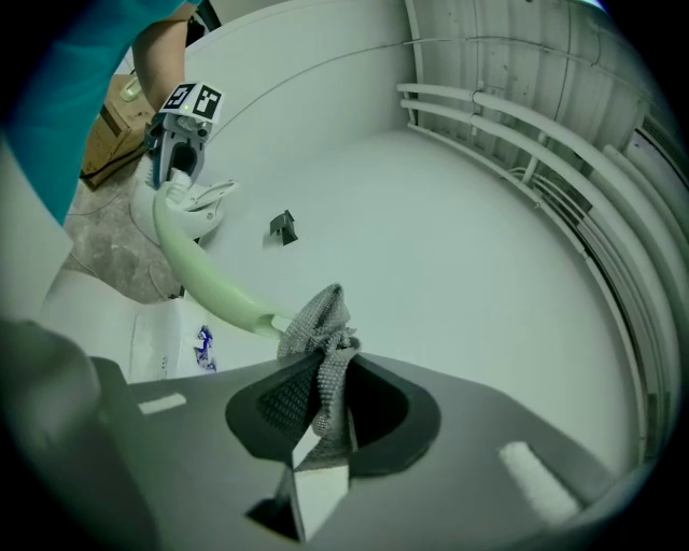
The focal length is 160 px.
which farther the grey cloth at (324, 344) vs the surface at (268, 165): the surface at (268, 165)
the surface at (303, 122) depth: 121.0 centimeters
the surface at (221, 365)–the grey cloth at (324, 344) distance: 86.7 centimeters
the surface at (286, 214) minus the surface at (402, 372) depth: 81.2 centimeters
